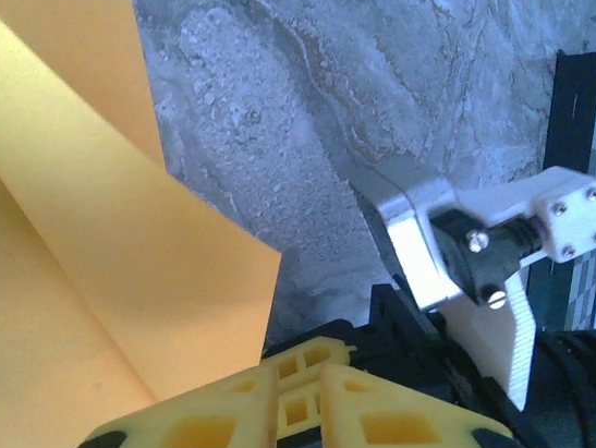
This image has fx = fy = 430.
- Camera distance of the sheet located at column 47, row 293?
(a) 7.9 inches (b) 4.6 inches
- (b) 4.6 inches
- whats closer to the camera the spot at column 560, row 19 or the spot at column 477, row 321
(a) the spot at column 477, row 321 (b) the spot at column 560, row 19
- (a) the spot at column 477, row 321
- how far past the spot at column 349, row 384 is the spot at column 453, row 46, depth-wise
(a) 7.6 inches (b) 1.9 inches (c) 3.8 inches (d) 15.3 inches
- (a) 7.6 inches
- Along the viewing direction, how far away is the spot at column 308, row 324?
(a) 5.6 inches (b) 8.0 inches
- (b) 8.0 inches
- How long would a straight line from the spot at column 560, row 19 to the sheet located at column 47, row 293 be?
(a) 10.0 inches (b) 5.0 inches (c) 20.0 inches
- (c) 20.0 inches
